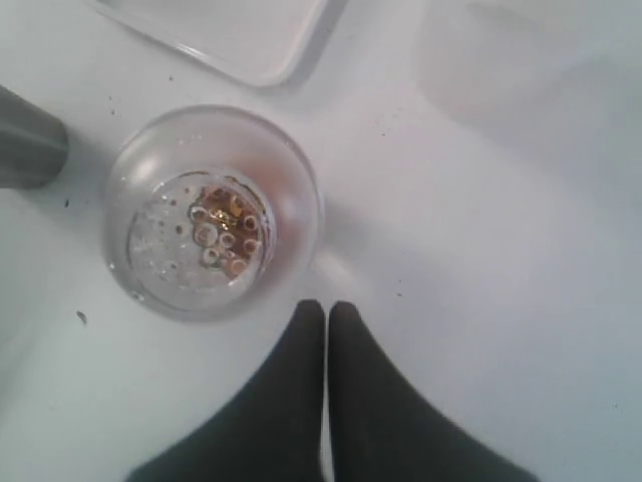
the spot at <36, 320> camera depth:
14.2 inches
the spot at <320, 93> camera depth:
14.3 inches
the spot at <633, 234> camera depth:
13.5 inches
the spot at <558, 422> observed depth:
13.4 inches
